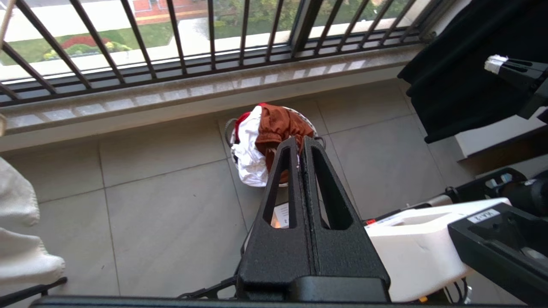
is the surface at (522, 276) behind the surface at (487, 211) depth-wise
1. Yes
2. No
2. No

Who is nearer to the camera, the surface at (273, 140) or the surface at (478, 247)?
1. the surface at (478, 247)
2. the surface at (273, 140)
1. the surface at (478, 247)

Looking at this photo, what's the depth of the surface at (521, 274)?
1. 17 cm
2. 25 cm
2. 25 cm

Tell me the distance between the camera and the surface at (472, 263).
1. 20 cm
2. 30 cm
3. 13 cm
2. 30 cm

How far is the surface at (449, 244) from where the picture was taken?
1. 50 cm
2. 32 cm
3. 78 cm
2. 32 cm

